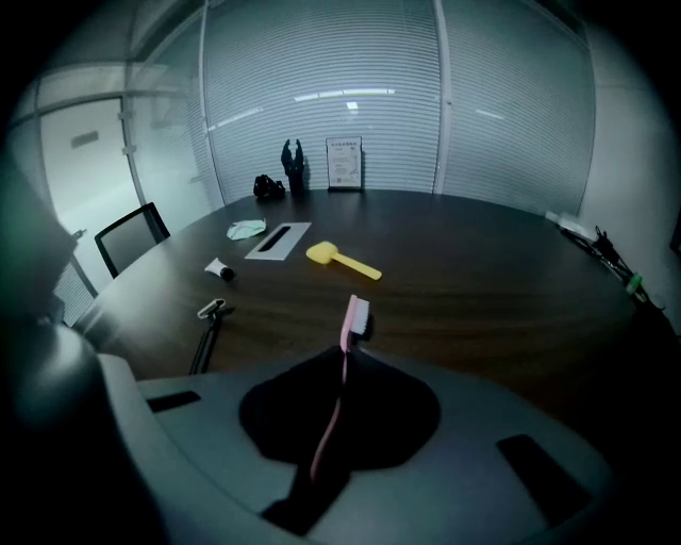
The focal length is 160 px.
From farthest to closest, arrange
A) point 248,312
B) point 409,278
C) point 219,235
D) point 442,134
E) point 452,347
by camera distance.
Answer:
point 442,134, point 219,235, point 409,278, point 248,312, point 452,347

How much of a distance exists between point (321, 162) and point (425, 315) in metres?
0.825

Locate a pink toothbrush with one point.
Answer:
[354, 316]

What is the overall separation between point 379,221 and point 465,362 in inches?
12.92

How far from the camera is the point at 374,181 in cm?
74.6

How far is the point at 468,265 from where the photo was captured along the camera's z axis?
22.2 centimetres

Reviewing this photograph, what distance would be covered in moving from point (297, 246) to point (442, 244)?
276mm

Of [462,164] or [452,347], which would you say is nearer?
[452,347]

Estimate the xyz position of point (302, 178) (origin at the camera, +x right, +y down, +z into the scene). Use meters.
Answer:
(-0.190, -0.433, 0.713)

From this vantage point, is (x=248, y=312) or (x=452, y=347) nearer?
(x=452, y=347)

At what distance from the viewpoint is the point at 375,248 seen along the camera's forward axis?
27.2 cm

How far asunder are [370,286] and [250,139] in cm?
101.5

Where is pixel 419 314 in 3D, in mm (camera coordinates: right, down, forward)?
(84, 51, 158)

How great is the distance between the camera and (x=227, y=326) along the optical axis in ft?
0.498

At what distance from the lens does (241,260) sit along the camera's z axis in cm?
25.9

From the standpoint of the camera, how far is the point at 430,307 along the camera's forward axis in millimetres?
165

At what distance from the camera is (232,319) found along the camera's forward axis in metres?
0.159

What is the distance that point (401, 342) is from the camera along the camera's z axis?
0.135 meters

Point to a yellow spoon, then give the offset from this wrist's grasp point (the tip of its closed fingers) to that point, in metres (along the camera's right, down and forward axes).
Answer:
(342, 260), offset (0.007, -0.063, 0.125)
